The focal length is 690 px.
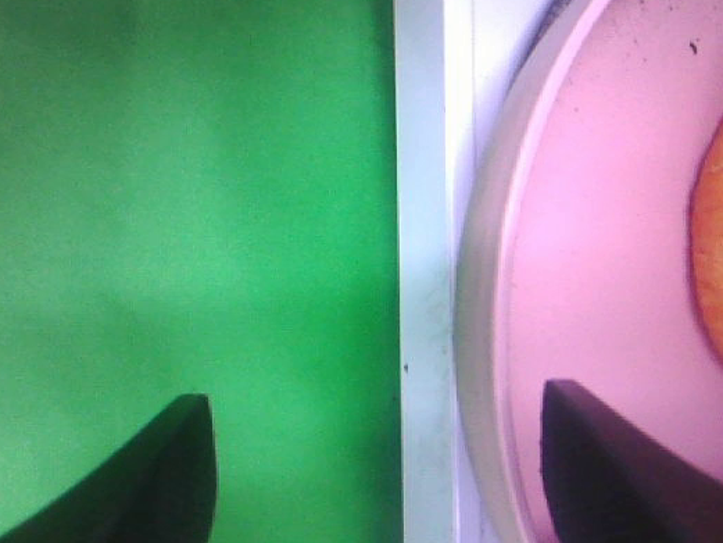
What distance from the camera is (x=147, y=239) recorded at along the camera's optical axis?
194mm

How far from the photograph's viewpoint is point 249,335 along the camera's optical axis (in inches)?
8.15

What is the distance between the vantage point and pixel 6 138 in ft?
0.588

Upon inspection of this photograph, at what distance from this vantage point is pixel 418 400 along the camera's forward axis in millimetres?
196

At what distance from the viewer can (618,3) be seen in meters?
0.179

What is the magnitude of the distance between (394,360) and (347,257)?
0.038m

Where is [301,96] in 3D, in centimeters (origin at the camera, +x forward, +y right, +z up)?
(21.2, -1.8, 5.4)

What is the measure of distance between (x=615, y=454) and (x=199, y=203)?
14.0 centimetres

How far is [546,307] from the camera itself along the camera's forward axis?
18.2 cm

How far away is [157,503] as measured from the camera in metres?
0.089

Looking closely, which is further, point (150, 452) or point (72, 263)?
point (72, 263)

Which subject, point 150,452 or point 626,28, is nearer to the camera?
point 150,452

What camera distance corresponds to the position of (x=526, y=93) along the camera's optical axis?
145 mm

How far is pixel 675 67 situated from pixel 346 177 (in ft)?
0.328

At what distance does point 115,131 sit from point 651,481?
0.159 m

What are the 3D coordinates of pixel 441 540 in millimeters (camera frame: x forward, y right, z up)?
(189, 22, -72)

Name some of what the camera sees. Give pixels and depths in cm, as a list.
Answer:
- round pink plate (607,224): 19.0 cm
